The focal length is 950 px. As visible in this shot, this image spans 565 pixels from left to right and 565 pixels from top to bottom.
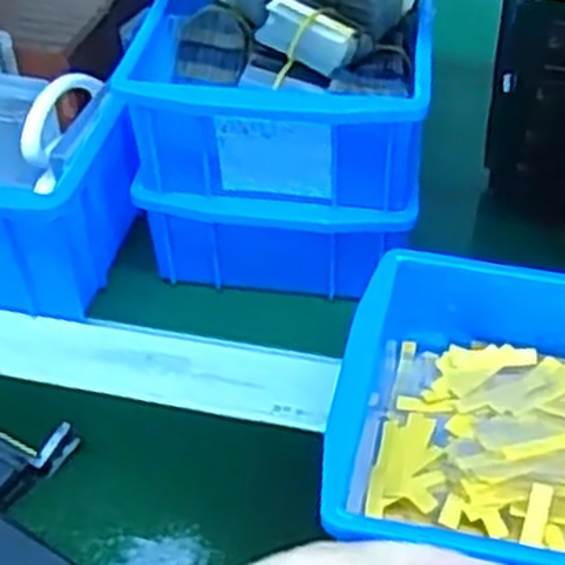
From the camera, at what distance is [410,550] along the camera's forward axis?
0.244 m

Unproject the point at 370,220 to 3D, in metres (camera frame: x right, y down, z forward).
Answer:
(0.040, -0.028, 0.427)

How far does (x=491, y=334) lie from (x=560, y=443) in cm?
6.6

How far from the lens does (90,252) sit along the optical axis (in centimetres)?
45.9

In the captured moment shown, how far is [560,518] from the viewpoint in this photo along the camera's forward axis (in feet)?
1.161

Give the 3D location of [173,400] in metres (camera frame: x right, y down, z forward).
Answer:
(-0.049, 0.053, 0.431)

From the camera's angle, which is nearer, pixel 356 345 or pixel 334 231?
pixel 356 345

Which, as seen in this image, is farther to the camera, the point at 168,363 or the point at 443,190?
the point at 443,190

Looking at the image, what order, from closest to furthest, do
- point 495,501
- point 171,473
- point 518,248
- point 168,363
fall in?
point 495,501 < point 171,473 < point 168,363 < point 518,248

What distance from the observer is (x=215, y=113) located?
0.404 m

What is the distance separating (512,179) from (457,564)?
1.054 feet

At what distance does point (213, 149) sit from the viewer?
416 millimetres

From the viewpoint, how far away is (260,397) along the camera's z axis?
1.414 feet

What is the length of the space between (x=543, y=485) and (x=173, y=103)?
21.4 cm

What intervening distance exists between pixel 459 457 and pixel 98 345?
18.2 cm

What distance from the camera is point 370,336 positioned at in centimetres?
36.8

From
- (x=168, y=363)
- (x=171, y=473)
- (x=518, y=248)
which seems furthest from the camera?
(x=518, y=248)

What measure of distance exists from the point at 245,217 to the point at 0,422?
0.465 feet

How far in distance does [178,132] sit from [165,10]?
72 millimetres

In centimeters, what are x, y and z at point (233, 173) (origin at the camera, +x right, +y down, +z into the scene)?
(-2.2, -4.9, 42.7)

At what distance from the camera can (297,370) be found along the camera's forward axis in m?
0.447

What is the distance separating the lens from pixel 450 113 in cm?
54.5

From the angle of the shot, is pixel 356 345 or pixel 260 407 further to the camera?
pixel 260 407
